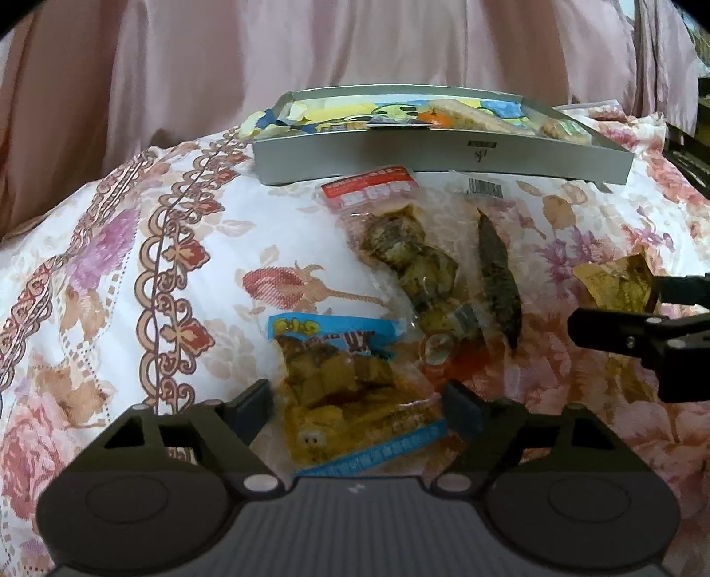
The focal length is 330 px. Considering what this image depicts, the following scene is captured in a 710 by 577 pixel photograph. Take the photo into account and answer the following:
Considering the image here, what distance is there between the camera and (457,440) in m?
0.140

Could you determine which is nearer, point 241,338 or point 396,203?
point 241,338

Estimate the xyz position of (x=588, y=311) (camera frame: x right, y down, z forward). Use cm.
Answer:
(10.6, 0.2, 12.4)

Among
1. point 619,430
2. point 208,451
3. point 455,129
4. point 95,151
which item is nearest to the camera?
point 208,451

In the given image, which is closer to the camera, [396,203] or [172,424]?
[172,424]

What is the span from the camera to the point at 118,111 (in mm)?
334

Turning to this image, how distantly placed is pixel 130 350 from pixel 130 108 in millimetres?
434

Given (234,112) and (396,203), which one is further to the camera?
(234,112)

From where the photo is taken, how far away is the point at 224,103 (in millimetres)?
422

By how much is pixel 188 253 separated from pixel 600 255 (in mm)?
291

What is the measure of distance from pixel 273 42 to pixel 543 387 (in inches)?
22.79

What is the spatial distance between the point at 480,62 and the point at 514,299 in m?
0.538

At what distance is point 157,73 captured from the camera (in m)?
0.307

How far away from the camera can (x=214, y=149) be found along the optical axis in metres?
0.271

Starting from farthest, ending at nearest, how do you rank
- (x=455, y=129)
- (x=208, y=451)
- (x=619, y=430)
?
(x=455, y=129)
(x=619, y=430)
(x=208, y=451)

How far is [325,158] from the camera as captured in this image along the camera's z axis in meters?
0.212

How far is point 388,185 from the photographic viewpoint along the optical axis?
0.645 feet

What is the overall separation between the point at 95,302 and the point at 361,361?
0.171 meters

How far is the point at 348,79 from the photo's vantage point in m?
0.456

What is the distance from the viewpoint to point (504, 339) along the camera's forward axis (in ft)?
0.567

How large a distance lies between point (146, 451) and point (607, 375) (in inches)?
9.33

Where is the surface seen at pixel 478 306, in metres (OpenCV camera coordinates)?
(0.067, -0.001, 0.175)

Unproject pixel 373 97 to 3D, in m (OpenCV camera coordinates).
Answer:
(0.022, -0.290, 0.389)
